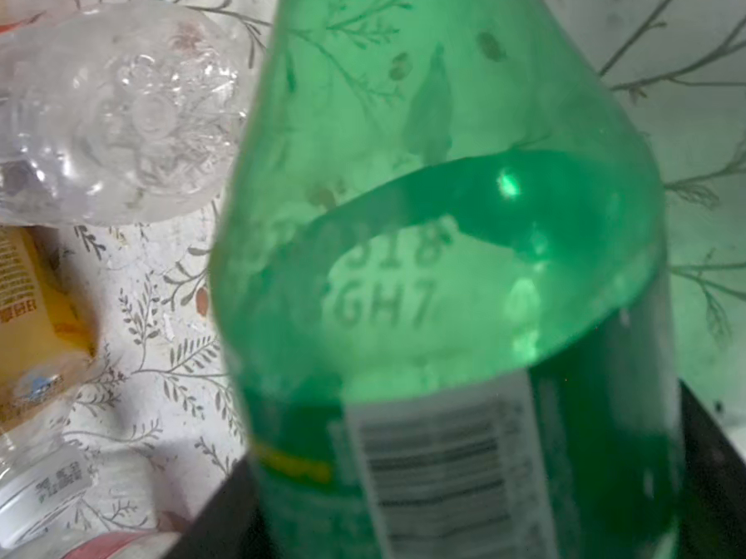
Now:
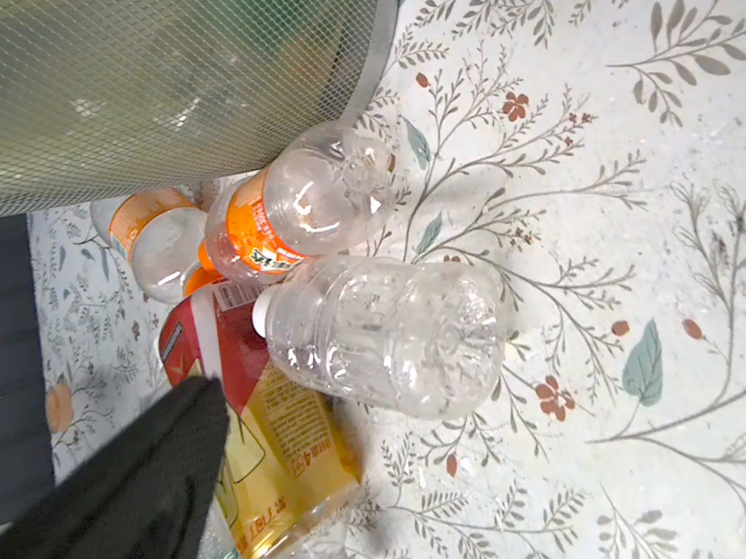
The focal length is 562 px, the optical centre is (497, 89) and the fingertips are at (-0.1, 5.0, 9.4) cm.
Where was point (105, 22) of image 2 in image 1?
out of view
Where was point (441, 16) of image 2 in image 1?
out of view
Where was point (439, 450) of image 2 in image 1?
[186, 286]
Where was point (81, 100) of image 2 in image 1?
out of view
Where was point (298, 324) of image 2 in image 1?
out of view
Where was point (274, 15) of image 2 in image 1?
out of view
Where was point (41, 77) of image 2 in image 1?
out of view
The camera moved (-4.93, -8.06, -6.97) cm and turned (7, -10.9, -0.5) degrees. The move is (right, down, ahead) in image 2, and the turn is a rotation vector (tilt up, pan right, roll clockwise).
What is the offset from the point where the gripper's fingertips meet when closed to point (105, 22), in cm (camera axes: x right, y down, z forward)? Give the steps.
Match in image 1: out of view, so can't triangulate
Estimated depth: about 21.6 cm
Right of the camera: about -15.1 cm
Down from the camera: about -2.4 cm
From the fingertips = (right, down, depth) - fingertips = (-15.1, -2.4, 21.6) - (-0.1, 5.0, 9.4) = (-15.0, -7.4, 12.2) cm
Between the fingers? no
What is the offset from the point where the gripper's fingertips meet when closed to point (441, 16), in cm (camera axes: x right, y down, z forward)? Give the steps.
Match in image 1: out of view, so can't triangulate
Estimated depth: about 30.2 cm
Right of the camera: about -3.0 cm
Down from the camera: about -3.7 cm
From the fingertips = (right, down, depth) - fingertips = (-3.0, -3.7, 30.2) - (-0.1, 5.0, 9.4) = (-2.9, -8.7, 20.8) cm
Between the fingers? no
